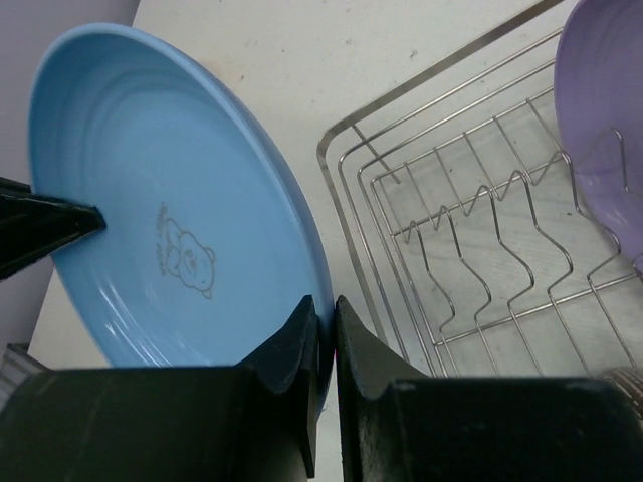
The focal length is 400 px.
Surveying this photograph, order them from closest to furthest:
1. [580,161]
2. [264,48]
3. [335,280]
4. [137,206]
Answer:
[137,206] < [580,161] < [335,280] < [264,48]

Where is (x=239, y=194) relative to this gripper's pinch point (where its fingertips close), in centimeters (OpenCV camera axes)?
(-3.6, -4.0, 1.3)

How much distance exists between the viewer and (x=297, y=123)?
1.599 feet

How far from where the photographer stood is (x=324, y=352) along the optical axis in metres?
0.124

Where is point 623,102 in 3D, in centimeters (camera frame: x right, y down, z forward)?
(17.9, -8.8, 23.8)

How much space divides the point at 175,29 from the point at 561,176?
0.628 meters

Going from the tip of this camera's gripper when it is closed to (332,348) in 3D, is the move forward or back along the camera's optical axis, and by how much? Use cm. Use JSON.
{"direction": "back", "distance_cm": 2.3}

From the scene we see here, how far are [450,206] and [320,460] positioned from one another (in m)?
0.282

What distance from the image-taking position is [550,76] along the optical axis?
0.362 meters

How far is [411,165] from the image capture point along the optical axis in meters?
0.408

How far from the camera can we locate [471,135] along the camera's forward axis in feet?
1.263

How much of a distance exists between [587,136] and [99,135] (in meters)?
0.313

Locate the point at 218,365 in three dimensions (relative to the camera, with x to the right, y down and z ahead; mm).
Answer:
(-57, 60, 201)

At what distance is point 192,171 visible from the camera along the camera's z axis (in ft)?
0.574

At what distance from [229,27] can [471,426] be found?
2.200 feet

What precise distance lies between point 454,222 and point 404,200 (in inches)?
2.23

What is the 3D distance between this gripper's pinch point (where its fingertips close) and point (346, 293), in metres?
0.268

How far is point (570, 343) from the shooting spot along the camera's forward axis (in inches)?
12.41

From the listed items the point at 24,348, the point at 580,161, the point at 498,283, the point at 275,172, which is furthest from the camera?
the point at 24,348

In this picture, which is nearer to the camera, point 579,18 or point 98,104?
point 98,104

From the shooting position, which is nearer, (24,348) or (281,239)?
(281,239)

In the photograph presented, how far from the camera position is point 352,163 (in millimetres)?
441

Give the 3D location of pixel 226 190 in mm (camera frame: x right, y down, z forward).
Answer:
(-44, -24, 167)

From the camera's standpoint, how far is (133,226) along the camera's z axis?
0.703ft

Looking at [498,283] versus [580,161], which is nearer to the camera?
[580,161]

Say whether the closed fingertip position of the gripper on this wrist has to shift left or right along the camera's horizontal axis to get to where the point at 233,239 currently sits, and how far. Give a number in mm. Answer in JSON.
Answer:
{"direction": "left", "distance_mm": 41}

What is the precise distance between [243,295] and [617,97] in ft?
0.830
